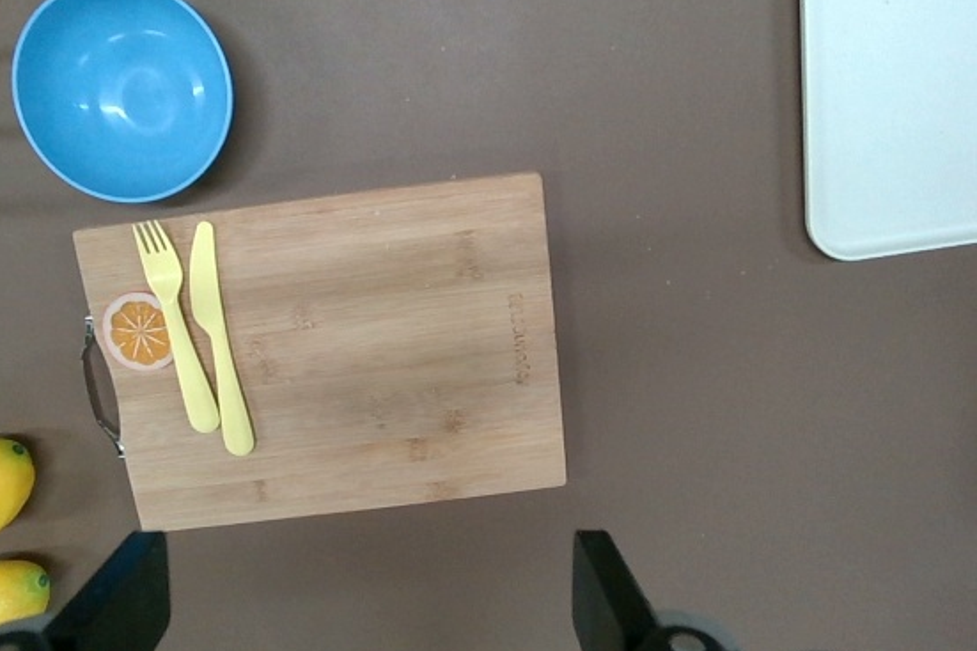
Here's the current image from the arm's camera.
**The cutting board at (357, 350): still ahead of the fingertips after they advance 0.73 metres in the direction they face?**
no

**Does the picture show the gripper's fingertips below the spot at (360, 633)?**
no

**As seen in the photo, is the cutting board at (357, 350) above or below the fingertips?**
above

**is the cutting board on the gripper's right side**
no

